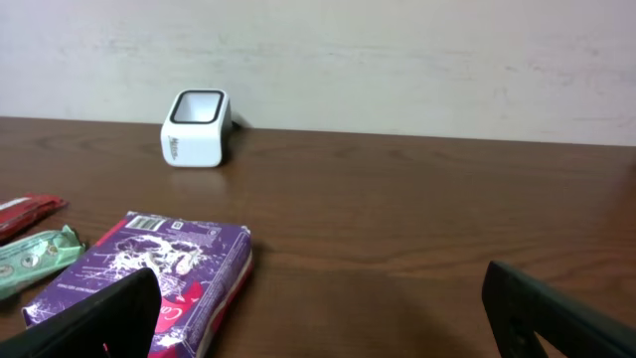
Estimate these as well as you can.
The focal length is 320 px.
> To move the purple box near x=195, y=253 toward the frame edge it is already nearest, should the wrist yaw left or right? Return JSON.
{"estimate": "right"}
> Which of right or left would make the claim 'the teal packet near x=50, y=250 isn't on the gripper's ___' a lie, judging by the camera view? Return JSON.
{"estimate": "left"}
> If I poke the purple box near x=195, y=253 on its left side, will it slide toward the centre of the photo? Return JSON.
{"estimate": "yes"}
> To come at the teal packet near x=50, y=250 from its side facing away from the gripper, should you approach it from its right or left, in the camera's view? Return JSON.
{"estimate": "left"}
